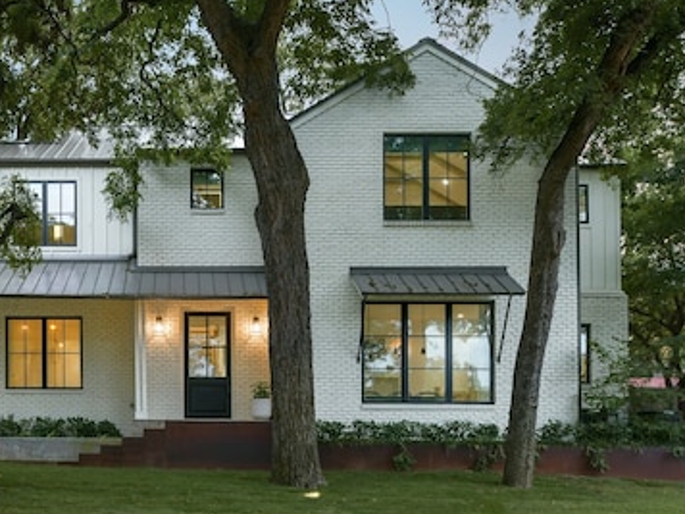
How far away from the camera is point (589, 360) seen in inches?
717

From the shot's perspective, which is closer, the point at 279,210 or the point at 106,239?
the point at 279,210

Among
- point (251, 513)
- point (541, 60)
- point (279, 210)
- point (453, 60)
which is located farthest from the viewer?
point (453, 60)

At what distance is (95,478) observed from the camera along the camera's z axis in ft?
38.0

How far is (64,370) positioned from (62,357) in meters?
0.30

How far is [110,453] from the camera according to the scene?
1403 cm

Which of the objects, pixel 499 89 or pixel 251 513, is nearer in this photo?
pixel 251 513

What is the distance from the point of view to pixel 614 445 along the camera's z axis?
584 inches

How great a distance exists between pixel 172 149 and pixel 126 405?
552 cm

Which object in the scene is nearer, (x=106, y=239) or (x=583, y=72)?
(x=583, y=72)

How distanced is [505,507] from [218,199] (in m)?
8.76

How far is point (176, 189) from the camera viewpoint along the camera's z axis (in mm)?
16014

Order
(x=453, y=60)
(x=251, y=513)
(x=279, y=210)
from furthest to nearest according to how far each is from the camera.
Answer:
1. (x=453, y=60)
2. (x=279, y=210)
3. (x=251, y=513)

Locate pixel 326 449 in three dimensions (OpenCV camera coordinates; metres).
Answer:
(-0.31, 3.57, 14.08)

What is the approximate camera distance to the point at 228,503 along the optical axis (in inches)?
378

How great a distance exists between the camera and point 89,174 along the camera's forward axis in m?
16.6

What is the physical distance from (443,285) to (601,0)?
551 cm

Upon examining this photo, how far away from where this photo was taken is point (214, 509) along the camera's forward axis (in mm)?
9228

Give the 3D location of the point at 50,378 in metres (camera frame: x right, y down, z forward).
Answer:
(-6.24, 2.59, 15.84)

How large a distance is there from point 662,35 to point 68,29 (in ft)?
31.7

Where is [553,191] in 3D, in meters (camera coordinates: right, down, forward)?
(3.34, -1.02, 12.90)

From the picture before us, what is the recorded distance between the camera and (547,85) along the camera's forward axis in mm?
12958

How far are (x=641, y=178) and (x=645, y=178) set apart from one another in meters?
0.24
